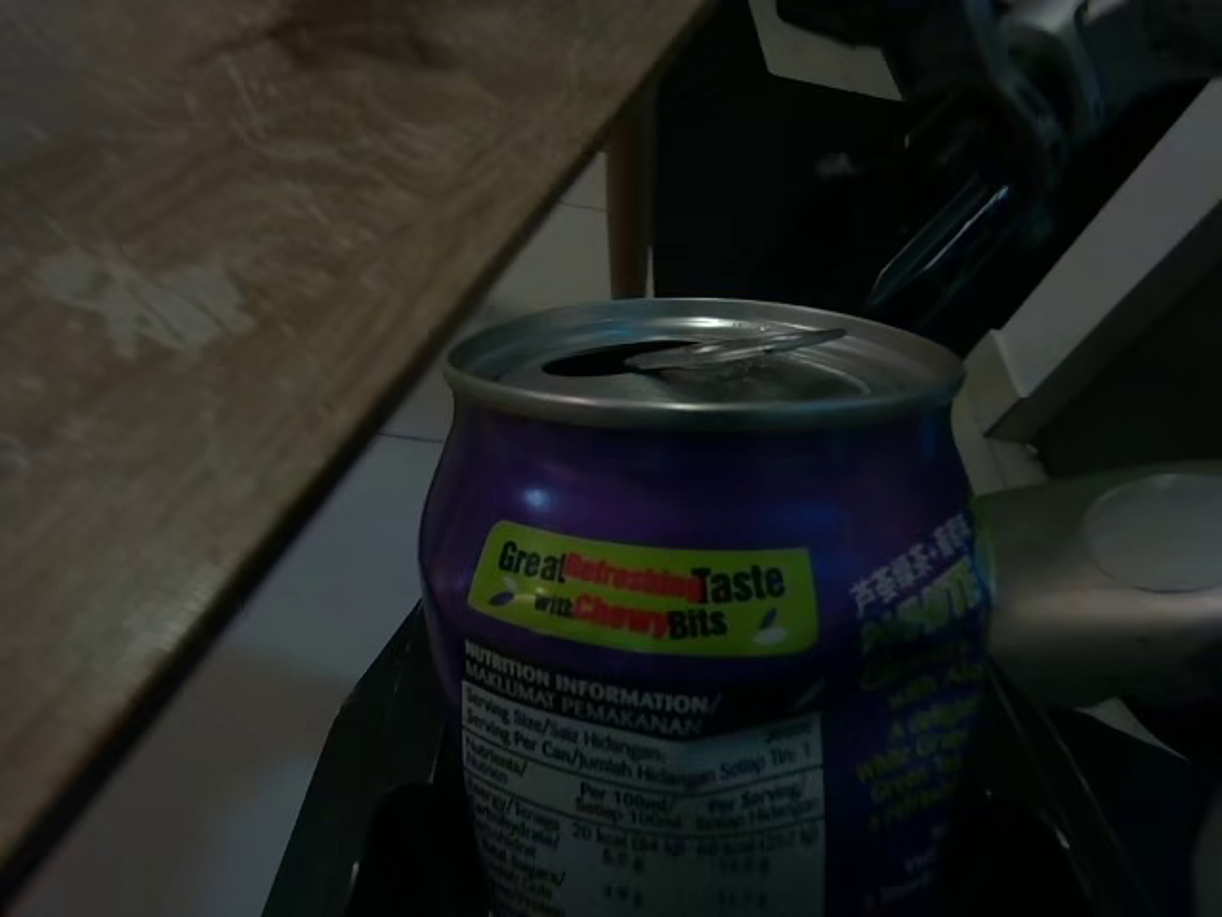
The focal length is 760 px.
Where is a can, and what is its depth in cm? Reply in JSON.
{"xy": [707, 600], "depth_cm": 5.5}
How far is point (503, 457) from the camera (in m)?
0.060
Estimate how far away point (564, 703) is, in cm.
5.7
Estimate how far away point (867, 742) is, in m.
0.058
